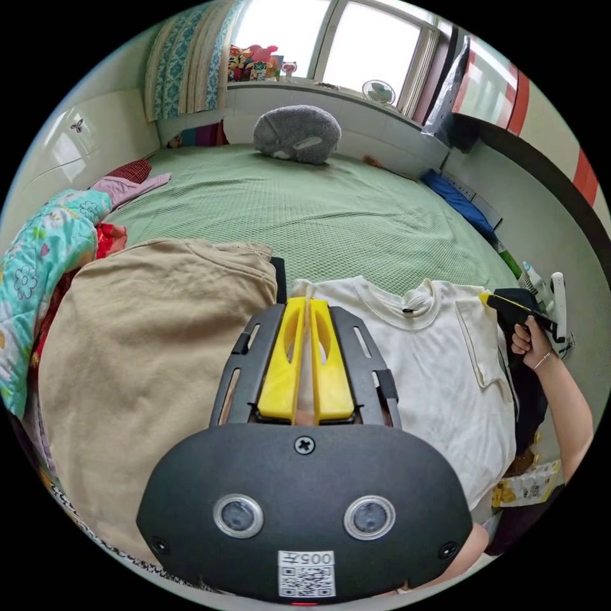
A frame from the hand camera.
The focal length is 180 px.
please estimate depth for pixel (172, 256)
Roughly is fine. Answer in a sentence.
The range from the camera to pixel (172, 256) is 0.16m.
From this vantage point, how far off is pixel (252, 159)? Roughly is fine. Answer in a sentence.
The distance between the lens and pixel (252, 159) is 0.67m.
How far from the camera would you say pixel (427, 272) is? Roughly is fine. Answer in a sentence.
The image puts pixel (427, 272) at a depth of 0.38m.
Say the depth of pixel (431, 195). Roughly is fine. Answer in a sentence.
The range from the camera to pixel (431, 195) is 0.92m.
How distant is pixel (252, 159) from pixel (424, 264)? Roughly is fine. Answer in a sentence.
A string stretched from pixel (424, 264) to pixel (252, 159) would measure 0.89m.
